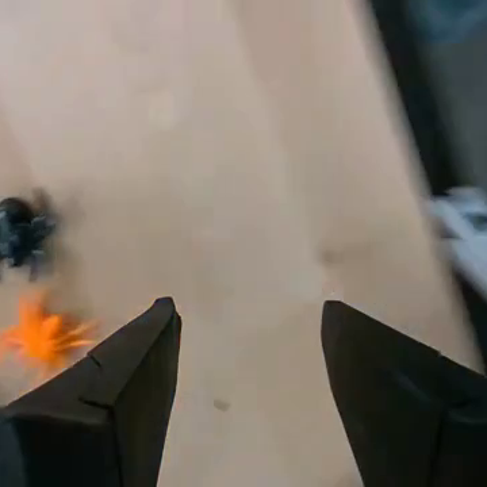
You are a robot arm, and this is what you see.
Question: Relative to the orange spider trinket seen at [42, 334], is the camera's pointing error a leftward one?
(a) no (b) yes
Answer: (a)

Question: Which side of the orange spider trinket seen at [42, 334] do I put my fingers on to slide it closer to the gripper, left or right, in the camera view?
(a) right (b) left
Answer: (b)

